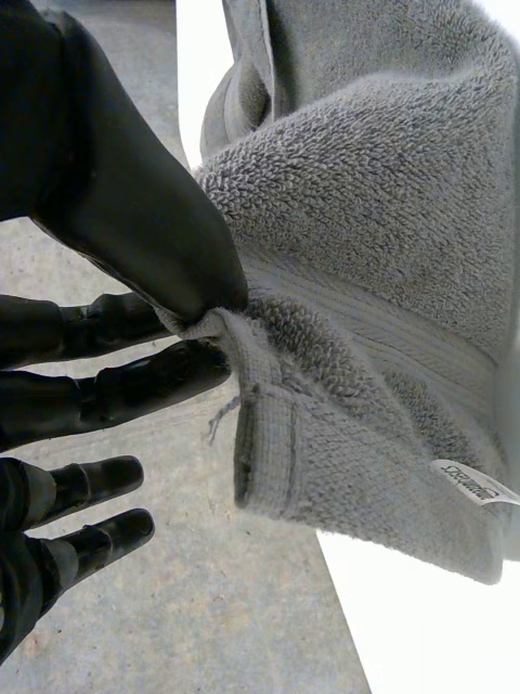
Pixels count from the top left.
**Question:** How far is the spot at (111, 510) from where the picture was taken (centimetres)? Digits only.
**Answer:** 62.7

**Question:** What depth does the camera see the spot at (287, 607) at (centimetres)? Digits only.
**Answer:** 60.7

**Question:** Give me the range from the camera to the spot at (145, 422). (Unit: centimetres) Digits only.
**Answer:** 69.2

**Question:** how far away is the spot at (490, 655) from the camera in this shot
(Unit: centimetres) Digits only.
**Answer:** 34.9

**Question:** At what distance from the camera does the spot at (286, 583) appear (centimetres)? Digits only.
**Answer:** 62.0

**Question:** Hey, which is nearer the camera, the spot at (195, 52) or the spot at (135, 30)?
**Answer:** spot at (195, 52)

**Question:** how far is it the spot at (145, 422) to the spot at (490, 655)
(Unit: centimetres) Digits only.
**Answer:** 52.8

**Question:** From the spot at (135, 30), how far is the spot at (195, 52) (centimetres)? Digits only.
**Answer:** 55.2

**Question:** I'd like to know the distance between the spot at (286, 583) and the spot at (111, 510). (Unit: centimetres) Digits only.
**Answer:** 28.1

